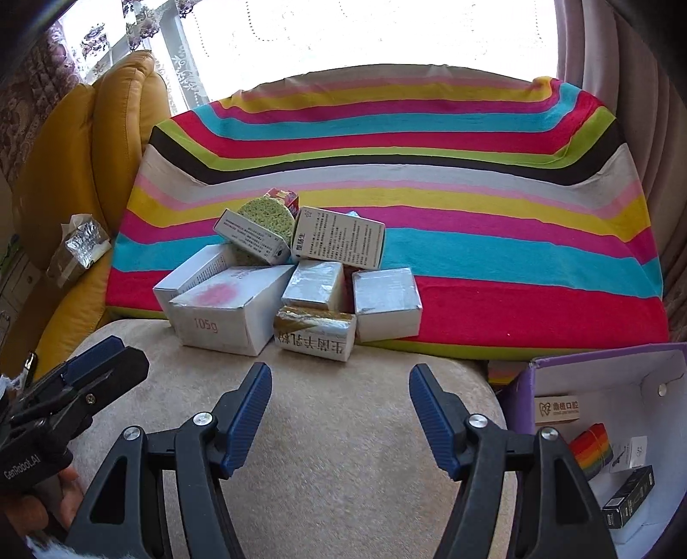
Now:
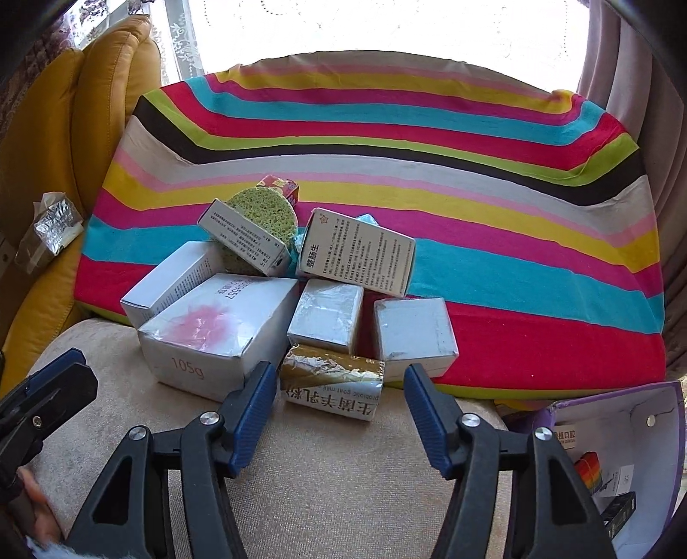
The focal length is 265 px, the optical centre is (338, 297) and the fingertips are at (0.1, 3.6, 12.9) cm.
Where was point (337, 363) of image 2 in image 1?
[317, 314]
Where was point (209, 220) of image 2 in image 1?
[222, 226]
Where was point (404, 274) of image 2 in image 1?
[376, 251]
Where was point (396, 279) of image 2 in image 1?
[369, 256]
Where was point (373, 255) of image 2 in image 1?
[348, 238]
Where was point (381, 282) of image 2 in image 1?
[357, 259]
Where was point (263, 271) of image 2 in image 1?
[267, 261]
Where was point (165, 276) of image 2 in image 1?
[188, 269]
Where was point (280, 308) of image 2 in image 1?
[277, 282]
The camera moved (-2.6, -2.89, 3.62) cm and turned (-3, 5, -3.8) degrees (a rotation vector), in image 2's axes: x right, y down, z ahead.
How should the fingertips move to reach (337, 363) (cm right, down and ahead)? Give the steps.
Same point in image 1: (317, 314)
Lens distortion: small
Corrected for the turn = (317, 314) rotated by (3, -5, 3.8) degrees = (293, 298)
Disparity in y = 298 - 363 = -65 px
Pixels from centre = 298 - 297 = 1 px
Depth = (focal length * move down - pixels from centre * move ahead) / disparity = (265 * (-2.89) - 1 * 3.62) / (-65) = (-765.85 - 3.62) / (-65) = -769.47 / (-65) = 11.8 cm
Right of the camera = (x - centre x) * depth / focal length = (337 - 338) * 11.8 / 265 = 0.0 cm
Down from the camera = (y - centre y) * depth / focal length = (363 - 297) * 11.8 / 265 = 2.9 cm
Offset = (right, down, depth) - fingertips = (0.0, 2.9, 11.8) - (0.1, 3.6, 12.9) = (-0.1, -0.7, -1.1) cm
Between the fingers? yes
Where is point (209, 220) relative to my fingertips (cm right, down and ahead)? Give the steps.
Same point in image 1: (222, 226)
Lens distortion: too large to triangulate
Depth: about 17.1 cm
Right of the camera: about -9.5 cm
Down from the camera: about -5.6 cm
Offset = (right, down, depth) - fingertips = (-9.5, -5.6, 17.1) - (0.1, 3.6, 12.9) = (-9.6, -9.2, 4.2) cm
Between the fingers? no
